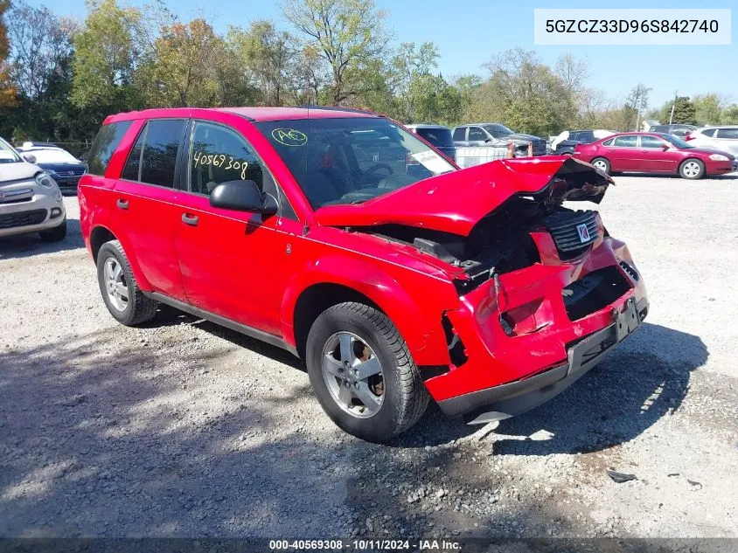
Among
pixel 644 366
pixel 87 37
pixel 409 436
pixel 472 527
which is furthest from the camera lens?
pixel 87 37

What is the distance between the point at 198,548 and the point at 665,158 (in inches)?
744

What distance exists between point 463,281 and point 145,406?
2.38m

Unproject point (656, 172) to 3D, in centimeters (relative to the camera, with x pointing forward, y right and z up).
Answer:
(1854, 886, 321)

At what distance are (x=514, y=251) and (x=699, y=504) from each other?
60.1 inches

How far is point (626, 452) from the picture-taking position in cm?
332

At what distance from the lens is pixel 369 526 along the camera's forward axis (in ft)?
9.19

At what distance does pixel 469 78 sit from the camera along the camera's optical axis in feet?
148

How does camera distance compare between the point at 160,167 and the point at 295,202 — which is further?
the point at 160,167

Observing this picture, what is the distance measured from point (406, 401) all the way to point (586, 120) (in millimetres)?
52441

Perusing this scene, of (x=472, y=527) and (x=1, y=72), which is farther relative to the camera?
(x=1, y=72)

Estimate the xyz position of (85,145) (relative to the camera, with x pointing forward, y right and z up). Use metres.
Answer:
(33.54, -15.82, 7.31)

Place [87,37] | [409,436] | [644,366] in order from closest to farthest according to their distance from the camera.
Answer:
[409,436] → [644,366] → [87,37]

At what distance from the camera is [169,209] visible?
4446mm

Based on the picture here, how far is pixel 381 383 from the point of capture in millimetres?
3344

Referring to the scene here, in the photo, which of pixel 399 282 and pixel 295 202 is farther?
pixel 295 202

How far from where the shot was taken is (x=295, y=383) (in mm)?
4293

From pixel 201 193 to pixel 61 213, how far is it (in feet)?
19.5

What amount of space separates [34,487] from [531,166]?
309 cm

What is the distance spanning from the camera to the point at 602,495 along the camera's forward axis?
2964mm

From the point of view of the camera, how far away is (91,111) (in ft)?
116

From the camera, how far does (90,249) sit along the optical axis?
567 centimetres

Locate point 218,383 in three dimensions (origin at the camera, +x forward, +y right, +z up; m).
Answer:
(4.33, -1.09, -0.77)
